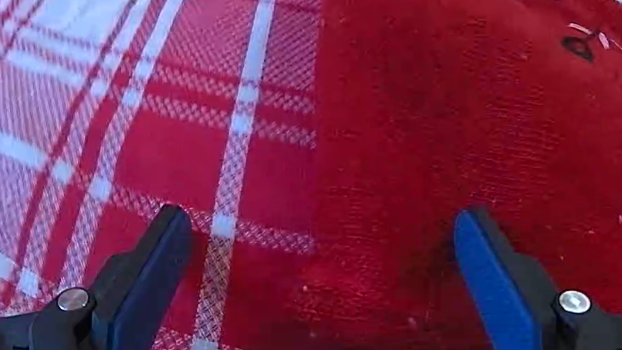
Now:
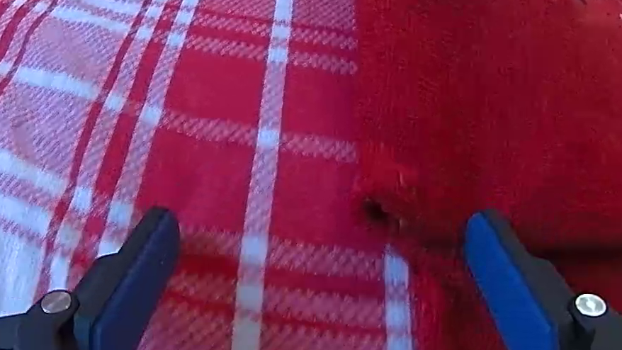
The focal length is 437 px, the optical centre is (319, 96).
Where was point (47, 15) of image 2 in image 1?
[1, 60]
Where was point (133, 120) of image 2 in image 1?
[81, 194]
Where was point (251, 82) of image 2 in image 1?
[210, 157]
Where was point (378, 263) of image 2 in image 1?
out of view
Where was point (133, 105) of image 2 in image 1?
[82, 177]
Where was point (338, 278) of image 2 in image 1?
out of view
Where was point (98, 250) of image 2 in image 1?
hidden
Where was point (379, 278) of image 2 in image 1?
out of view
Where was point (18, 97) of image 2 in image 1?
out of view
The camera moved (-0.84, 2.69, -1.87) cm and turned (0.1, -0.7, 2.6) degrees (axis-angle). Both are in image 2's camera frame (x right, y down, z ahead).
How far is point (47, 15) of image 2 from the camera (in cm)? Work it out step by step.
In image 1: (1, 60)
Lens distortion: too large to triangulate
Estimated depth ≈ 16.4 cm
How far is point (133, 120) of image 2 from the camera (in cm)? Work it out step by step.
In image 1: (81, 194)
Lens distortion: too large to triangulate
Estimated depth ≈ 13.9 cm
